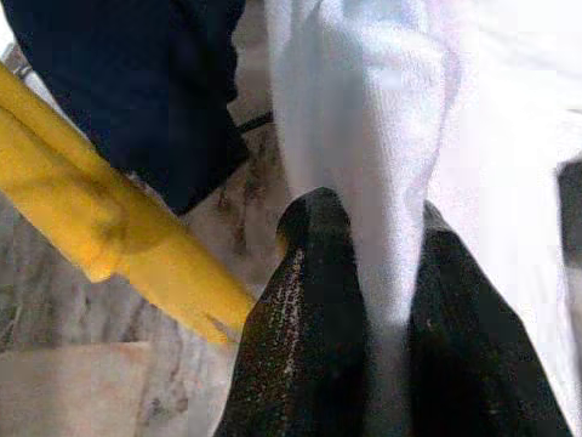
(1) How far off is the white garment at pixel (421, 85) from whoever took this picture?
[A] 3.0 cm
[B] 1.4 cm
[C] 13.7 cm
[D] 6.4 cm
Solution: [D] 6.4 cm
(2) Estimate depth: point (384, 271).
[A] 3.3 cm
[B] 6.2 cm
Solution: [B] 6.2 cm
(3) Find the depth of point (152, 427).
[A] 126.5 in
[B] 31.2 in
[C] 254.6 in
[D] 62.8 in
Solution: [B] 31.2 in
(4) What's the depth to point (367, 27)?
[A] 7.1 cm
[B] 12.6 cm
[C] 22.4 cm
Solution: [A] 7.1 cm
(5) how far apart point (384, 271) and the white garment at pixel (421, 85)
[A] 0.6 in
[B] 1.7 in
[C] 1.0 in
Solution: [C] 1.0 in
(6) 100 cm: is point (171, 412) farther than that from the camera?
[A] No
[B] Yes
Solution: [A] No
